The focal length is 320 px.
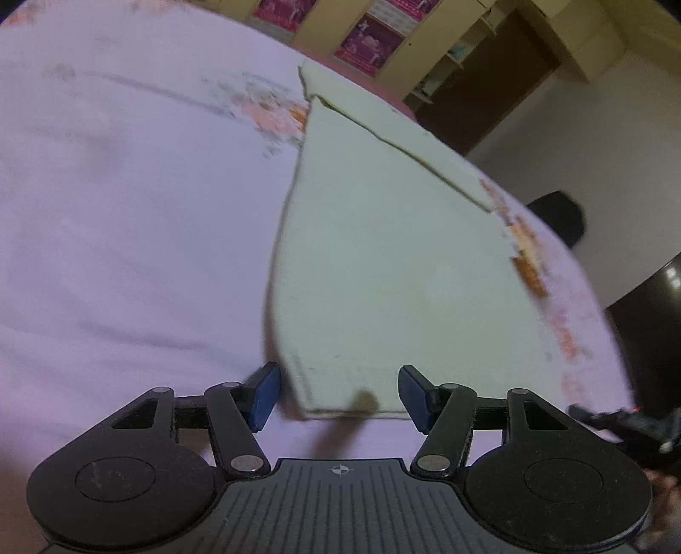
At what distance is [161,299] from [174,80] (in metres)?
0.236

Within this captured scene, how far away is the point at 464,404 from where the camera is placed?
89mm

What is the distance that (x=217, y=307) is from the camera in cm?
15.7

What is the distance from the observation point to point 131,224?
149 millimetres

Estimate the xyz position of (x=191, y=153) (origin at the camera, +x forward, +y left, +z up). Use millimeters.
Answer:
(203, 112, 108)

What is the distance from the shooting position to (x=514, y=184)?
249.0 centimetres

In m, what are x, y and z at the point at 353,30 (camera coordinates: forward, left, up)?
(1.751, -0.101, 1.990)

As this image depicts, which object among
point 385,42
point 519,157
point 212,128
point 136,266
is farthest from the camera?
point 519,157

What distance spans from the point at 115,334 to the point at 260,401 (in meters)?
0.078

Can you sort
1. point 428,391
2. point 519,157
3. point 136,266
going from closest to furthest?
1. point 428,391
2. point 136,266
3. point 519,157

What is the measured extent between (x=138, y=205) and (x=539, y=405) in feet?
0.712

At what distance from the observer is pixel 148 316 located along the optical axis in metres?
0.132

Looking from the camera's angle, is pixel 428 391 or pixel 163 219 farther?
pixel 163 219

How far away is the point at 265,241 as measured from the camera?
200mm

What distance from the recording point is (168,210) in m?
0.170

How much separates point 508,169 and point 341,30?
6.530 ft

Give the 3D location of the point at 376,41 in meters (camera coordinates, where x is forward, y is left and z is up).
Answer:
(1.825, -0.284, 1.941)

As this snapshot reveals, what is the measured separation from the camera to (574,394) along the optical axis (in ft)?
1.126

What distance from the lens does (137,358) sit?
0.118 metres

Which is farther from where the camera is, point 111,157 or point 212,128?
point 212,128

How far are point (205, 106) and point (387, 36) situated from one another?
242.3cm

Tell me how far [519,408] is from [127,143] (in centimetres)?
26.5

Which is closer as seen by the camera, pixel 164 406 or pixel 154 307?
pixel 164 406
